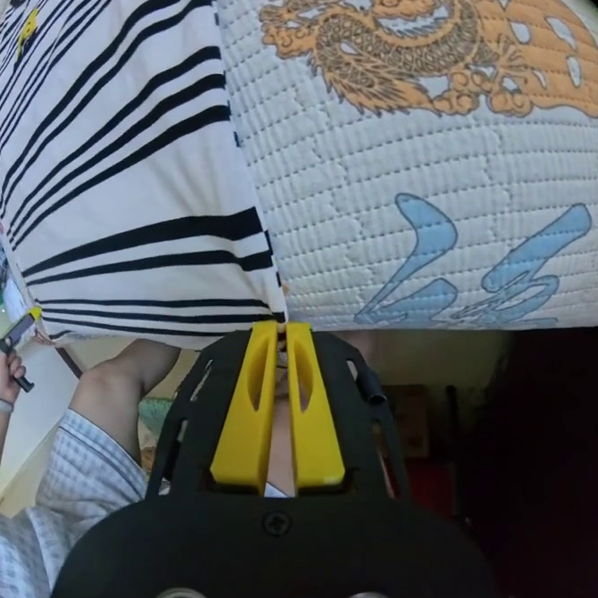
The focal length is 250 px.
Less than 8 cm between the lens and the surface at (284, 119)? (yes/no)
No
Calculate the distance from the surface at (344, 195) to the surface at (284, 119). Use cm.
My estimate is 4.6 cm.
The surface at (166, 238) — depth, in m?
About 0.149 m.
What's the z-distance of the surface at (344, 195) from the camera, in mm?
Depth: 111 mm.
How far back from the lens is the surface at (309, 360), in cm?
Estimated at 9.2 cm.
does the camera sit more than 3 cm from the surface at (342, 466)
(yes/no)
Yes
